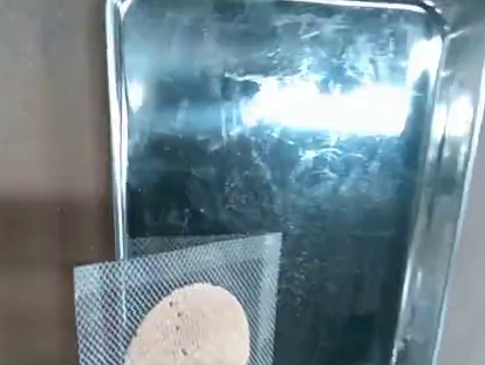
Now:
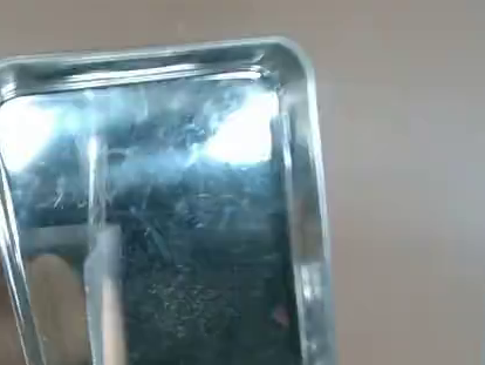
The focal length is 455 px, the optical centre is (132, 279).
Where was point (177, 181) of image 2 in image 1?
[309, 128]
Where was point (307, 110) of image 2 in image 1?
[478, 65]
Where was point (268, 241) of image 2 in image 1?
[389, 215]
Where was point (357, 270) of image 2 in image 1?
[470, 263]
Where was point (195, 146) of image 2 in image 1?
[337, 88]
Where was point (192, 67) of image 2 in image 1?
out of view
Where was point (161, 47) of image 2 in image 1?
out of view
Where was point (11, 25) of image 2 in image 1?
out of view
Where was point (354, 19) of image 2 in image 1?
out of view
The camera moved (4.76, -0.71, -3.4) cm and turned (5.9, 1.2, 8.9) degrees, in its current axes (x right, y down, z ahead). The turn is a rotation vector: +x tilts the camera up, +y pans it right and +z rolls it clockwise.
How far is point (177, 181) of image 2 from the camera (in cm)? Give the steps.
Match in image 1: (309, 128)
Lens distortion: small
Corrected for the turn = (309, 128) rotated by (-5.9, -1.2, -8.9) degrees = (272, 156)
Disparity in x = 272 − 177 = 95 px
Pixels from centre = 272 − 132 = 140 px
Depth = (focal length × move right − pixels from centre × move ahead) ÷ disparity = (455 × 4.76 − 140 × (-3.4)) ÷ 95 = (2165.8 − (-476)) ÷ 95 = 2641.8 ÷ 95 = 27.8 cm
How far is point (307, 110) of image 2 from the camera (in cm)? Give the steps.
Match in image 1: (478, 65)
Lens distortion: small
Corrected for the turn = (478, 65) rotated by (-5.9, -1.2, -8.9) degrees = (416, 76)
Disparity in x = 416 − 307 = 109 px
Pixels from centre = 416 − 132 = 284 px
Depth = (focal length × move right − pixels from centre × move ahead) ÷ disparity = (455 × 4.76 − 284 × (-3.4)) ÷ 109 = (2165.8 − (-965.6)) ÷ 109 = 3131.4 ÷ 109 = 28.7 cm
